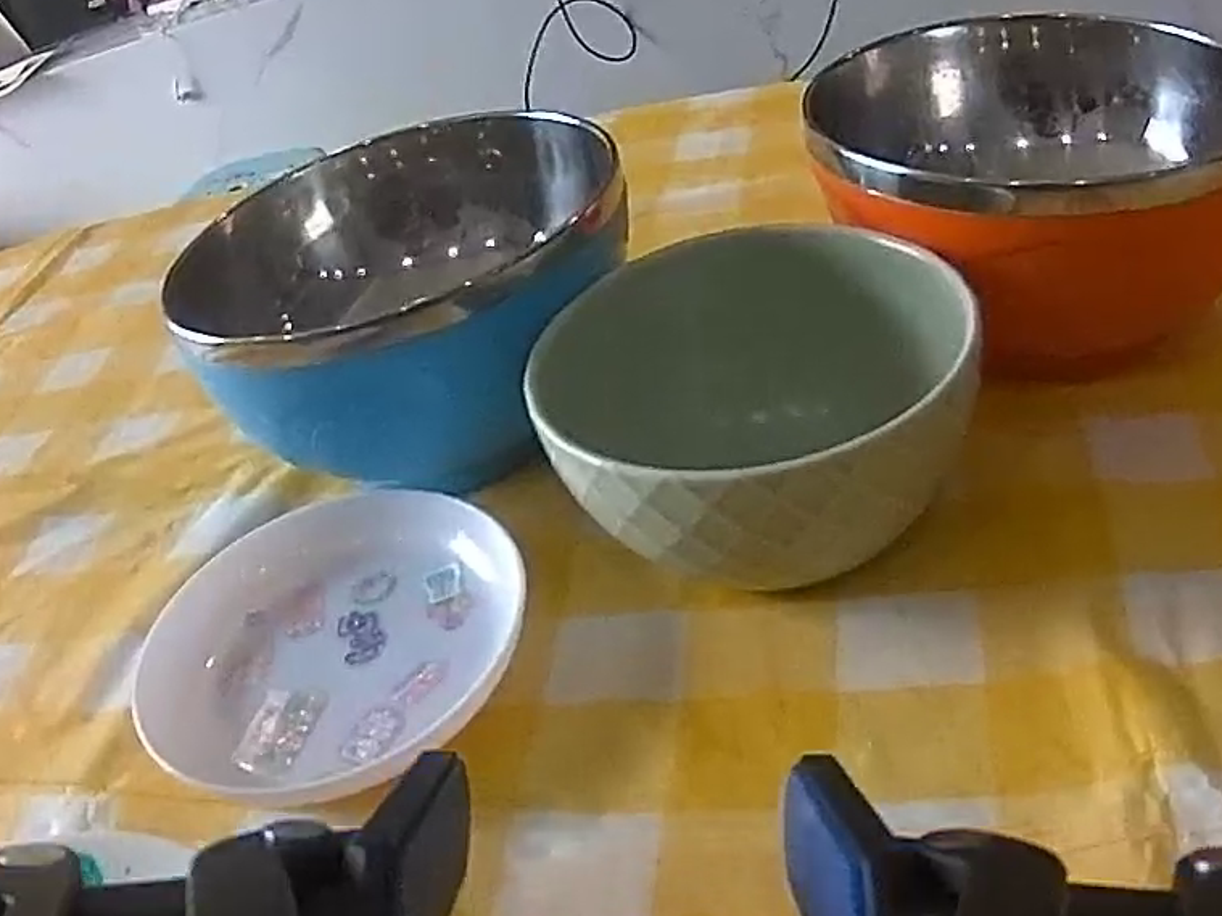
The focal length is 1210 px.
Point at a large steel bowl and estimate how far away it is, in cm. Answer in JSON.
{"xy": [411, 226], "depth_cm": 33.9}
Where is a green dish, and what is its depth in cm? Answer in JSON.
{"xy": [751, 408], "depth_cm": 29.0}
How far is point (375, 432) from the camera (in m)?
0.284
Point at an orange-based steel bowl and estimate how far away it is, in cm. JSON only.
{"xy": [1055, 139], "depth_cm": 31.5}
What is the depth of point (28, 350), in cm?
47.6
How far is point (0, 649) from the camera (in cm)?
31.2
